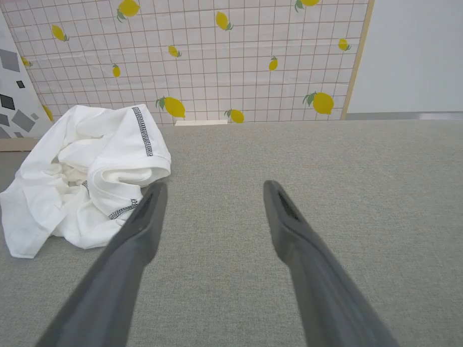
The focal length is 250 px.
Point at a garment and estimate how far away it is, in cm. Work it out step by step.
Pixel: (100, 156)
Edge pixels: (14, 256), (147, 109)
Apparent span = √((147 − 14)² + (256 − 109)²) = 198 px
Physical span ≈ 22.6 cm
Depth = focal length × physical span ÷ apparent span = 250 × 22.6 ÷ 198 = 28.5 cm
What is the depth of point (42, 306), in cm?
23.0
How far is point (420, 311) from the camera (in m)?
0.196
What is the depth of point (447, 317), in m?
0.190
